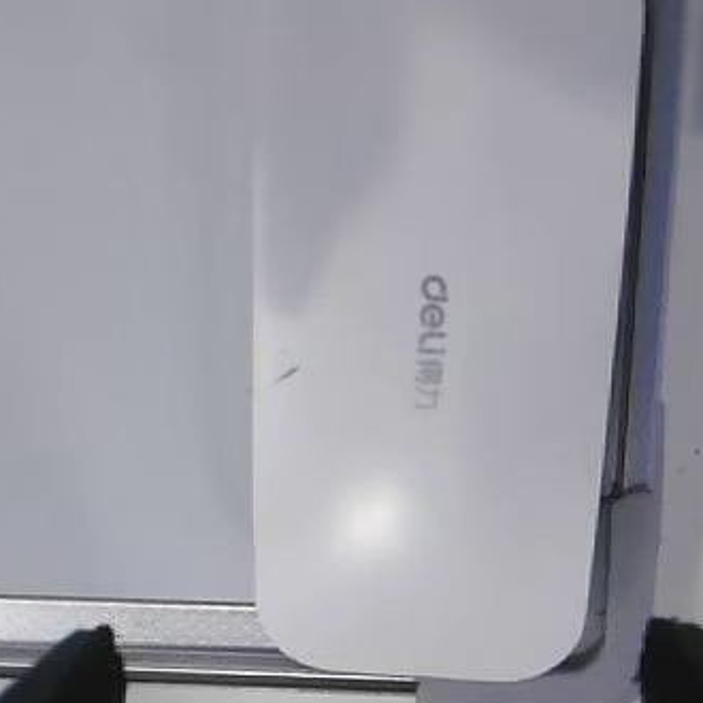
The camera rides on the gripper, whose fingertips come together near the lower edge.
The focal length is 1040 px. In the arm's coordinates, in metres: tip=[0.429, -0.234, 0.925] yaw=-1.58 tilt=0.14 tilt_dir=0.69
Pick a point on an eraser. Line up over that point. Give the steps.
Eraser: at (435, 363)
Spot straight below the gripper: (403, 497)
Offset right in the picture ≈ 0.006 m
Offset up in the picture ≈ 0.024 m
Picture right, in the arm's axes = (cos(yaw), sin(yaw)) = (cos(-1.58), sin(-1.58)) = (-0.009, -1.000)
Picture up, in the arm's axes = (-sin(yaw), cos(yaw)) = (1.000, -0.009)
Move = offset right × picture right + offset up × picture up = 0.006 × (-0.009, -1.000) + 0.024 × (1.000, -0.009) = (0.024, -0.006) m
Goal = tip + move = (0.429, -0.234) + (0.024, -0.006) = (0.453, -0.240) m
Distance to move = √(0.024² + (-0.006)²) = 0.025 m
Lined up before moving (within 0.02 m)? 0.025 ≥ 0.02, so no
